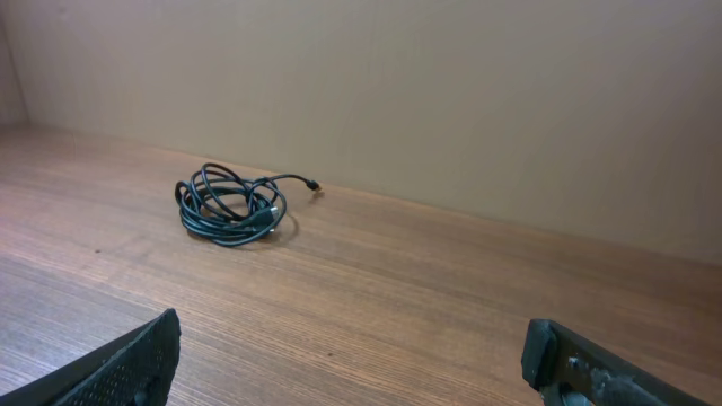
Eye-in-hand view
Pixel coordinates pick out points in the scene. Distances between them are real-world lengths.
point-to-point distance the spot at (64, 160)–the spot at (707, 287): 1037 mm.
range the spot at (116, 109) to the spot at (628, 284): 975 mm.
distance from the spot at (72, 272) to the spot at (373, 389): 342 mm.
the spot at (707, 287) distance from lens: 482 mm.
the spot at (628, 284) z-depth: 467 mm.
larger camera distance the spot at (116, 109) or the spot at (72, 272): The spot at (116, 109).
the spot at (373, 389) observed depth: 296 mm.
